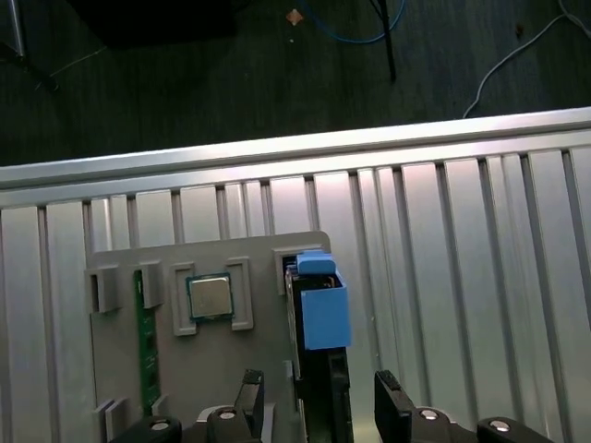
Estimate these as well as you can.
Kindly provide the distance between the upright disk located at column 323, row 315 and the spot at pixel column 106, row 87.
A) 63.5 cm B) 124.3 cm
B) 124.3 cm
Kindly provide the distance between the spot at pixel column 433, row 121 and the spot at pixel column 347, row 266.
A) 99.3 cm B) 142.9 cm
A) 99.3 cm
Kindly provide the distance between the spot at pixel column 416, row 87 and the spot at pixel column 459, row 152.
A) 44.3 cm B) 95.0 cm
B) 95.0 cm
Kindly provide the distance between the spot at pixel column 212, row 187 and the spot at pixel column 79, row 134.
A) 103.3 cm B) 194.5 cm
A) 103.3 cm
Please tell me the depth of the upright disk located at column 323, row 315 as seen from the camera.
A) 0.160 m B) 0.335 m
A) 0.160 m
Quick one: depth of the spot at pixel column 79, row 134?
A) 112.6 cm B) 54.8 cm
A) 112.6 cm
